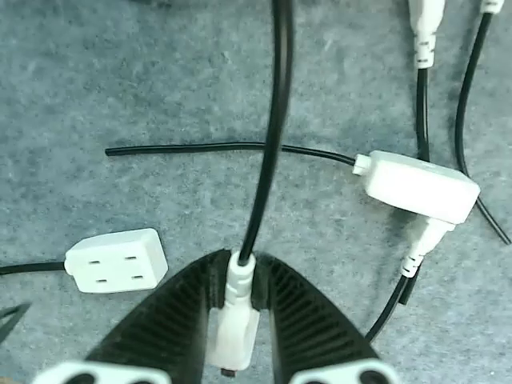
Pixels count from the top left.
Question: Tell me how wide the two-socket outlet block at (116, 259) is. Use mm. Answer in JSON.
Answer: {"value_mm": 32}

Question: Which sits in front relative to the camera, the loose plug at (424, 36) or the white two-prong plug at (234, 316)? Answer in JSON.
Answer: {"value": "white two-prong plug"}

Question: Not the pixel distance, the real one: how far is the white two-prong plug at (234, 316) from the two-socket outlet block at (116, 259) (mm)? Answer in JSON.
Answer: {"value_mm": 104}

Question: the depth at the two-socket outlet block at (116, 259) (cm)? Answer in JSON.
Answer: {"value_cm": 19.0}

